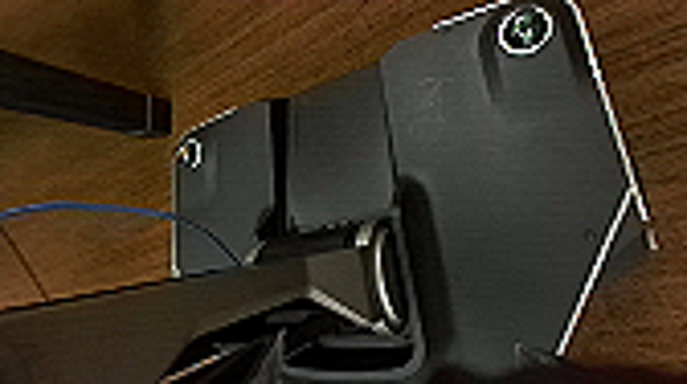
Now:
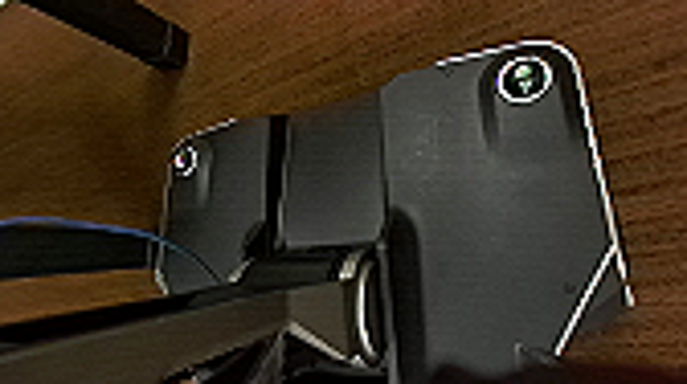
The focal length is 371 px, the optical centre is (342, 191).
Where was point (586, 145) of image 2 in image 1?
[594, 86]
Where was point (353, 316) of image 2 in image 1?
[373, 280]
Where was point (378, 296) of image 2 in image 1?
[396, 261]
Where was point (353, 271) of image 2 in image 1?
[369, 237]
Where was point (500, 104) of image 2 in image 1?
[503, 58]
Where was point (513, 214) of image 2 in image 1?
[525, 167]
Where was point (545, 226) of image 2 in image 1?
[559, 175]
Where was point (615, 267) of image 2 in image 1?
[635, 209]
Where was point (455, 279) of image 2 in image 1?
[472, 238]
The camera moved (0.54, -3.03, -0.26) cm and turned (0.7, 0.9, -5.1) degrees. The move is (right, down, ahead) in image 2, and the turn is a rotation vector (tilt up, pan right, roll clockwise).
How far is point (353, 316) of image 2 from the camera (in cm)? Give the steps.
Match in image 1: (373, 280)
Lens distortion: small
Corrected for the turn = (373, 280) rotated by (-0.7, -0.9, 5.1) degrees = (359, 287)
Disparity in y = 287 - 316 = -29 px
Pixels from centre = 287 - 191 = 96 px
Depth = (focal length * move down - pixels from centre * move ahead) / disparity = (371 * (-3.03) - 96 * (-0.26)) / (-29) = (-1124.13 - (-24.96)) / (-29) = -1099.17 / (-29) = 37.9 cm
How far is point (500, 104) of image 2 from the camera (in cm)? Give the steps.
Match in image 1: (503, 58)
Lens distortion: small
Corrected for the turn = (503, 58) rotated by (-0.7, -0.9, 5.1) degrees = (506, 78)
Disparity in y = 78 - 104 = -26 px
Pixels from centre = 78 - 191 = -113 px
Depth = (focal length * move down - pixels from centre * move ahead) / disparity = (371 * (-3.03) - (-113) * (-0.26)) / (-26) = (-1124.13 - 29.38) / (-26) = -1153.51 / (-26) = 44.4 cm
